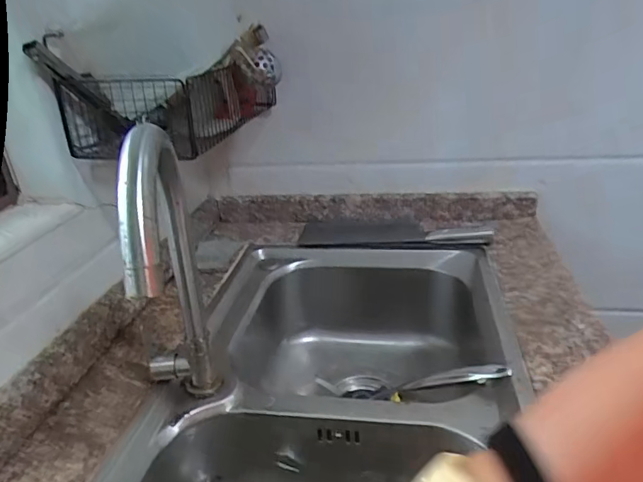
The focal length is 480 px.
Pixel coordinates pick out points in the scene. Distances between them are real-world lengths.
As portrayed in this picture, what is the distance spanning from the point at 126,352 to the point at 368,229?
444mm

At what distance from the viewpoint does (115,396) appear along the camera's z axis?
1.694 feet

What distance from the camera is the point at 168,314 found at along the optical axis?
2.144 ft

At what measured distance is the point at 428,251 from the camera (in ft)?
2.581

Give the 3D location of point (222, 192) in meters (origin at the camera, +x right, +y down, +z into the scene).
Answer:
(-0.192, -0.093, 0.933)

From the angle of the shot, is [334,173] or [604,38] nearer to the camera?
[604,38]

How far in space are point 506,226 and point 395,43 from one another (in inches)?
14.96

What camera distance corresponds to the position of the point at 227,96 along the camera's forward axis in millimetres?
655

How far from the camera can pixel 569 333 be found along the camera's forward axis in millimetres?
560

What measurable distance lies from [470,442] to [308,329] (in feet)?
1.287

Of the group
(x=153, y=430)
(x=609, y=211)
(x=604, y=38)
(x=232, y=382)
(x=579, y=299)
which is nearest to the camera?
(x=153, y=430)

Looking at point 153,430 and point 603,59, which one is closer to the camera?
point 153,430

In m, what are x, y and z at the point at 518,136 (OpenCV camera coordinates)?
(0.333, -0.177, 0.811)

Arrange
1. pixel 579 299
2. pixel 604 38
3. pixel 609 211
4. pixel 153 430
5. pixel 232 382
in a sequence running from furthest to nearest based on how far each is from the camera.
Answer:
pixel 609 211
pixel 604 38
pixel 579 299
pixel 232 382
pixel 153 430

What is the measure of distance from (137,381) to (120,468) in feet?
0.378

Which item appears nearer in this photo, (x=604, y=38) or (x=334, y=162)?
(x=604, y=38)

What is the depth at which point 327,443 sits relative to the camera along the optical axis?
20.55 inches

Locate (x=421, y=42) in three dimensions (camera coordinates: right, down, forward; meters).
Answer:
(0.180, -0.359, 0.868)

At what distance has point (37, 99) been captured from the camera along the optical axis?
515 millimetres

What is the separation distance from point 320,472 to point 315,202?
19.61 inches

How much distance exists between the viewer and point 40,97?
1.690 feet

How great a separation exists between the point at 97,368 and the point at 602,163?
2.725 ft

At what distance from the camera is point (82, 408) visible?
1.652ft
